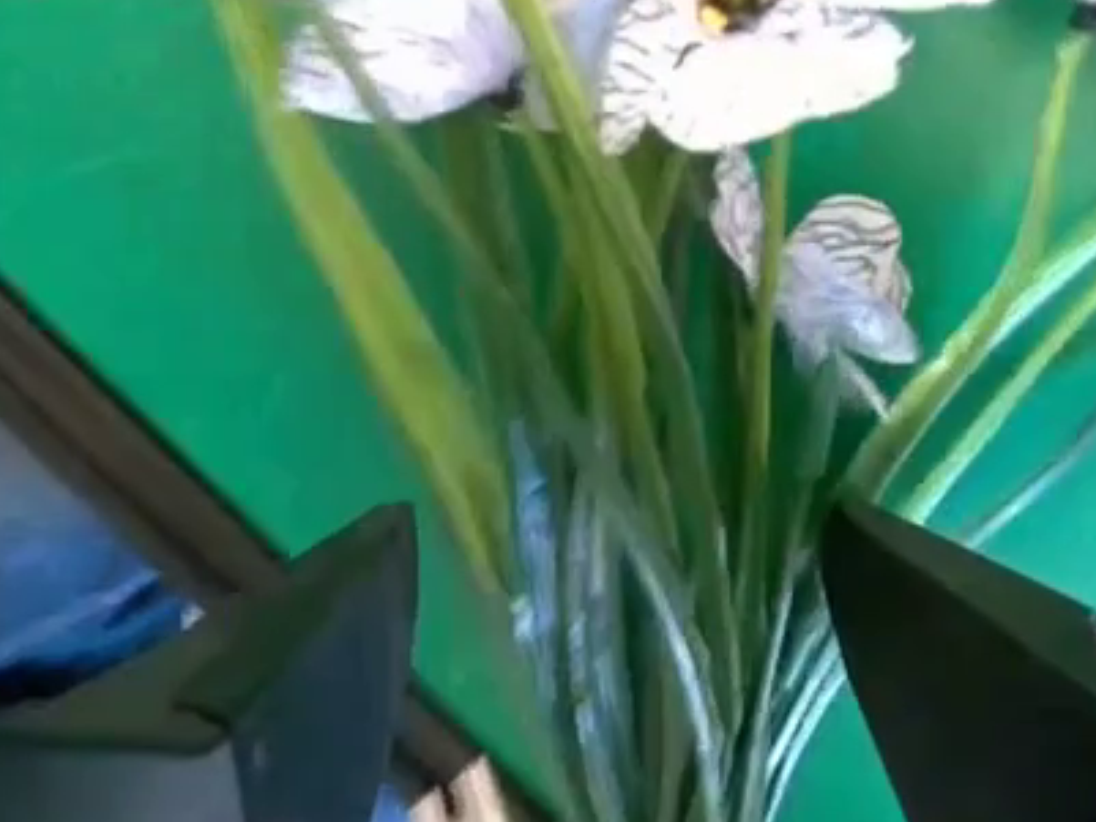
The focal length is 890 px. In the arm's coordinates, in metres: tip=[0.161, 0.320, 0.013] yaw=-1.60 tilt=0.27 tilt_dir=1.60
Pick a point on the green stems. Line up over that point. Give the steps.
Green stems: at (632, 441)
Going straight down, the gripper lands at: (641, 514)
Offset right in the image: about -0.001 m
Offset up in the image: about 0.009 m
Image right, in the arm's axes = (cos(yaw), sin(yaw)) = (cos(-1.60), sin(-1.60)) = (-0.029, -1.000)
Image up, in the arm's axes = (-sin(yaw), cos(yaw)) = (1.000, -0.029)
Move = offset right * image right + offset up * image up = -0.001 * (-0.029, -1.000) + 0.009 * (1.000, -0.029) = (0.009, 0.001) m
Goal = tip + move = (0.161, 0.320) + (0.009, 0.001) = (0.170, 0.321) m
Distance to move = sqrt(0.009^2 + 0.001^2) = 0.009 m
Lined up to begin with (within 0.02 m)? 0.009 < 0.02, so yes
